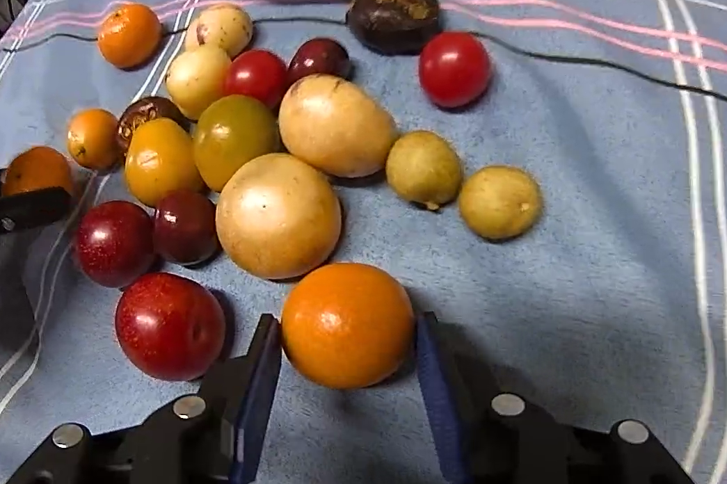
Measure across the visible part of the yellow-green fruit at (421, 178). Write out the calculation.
Real span ≈ 2.5 cm
Endpoints: (412, 202), (438, 136)
Span in the image = √((438 − 412)² + (202 − 136)²) = 71 px
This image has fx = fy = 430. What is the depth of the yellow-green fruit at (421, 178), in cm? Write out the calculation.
Depth = focal length × real span / span in the image = 430 × 2.5 / 71 = 15.1 cm
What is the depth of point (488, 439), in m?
0.07
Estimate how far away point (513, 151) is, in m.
0.16
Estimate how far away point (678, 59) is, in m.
0.15
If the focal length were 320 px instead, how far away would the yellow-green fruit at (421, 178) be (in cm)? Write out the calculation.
Depth = focal length × real span / span in the image = 320 × 2.5 / 71 = 11.3 cm
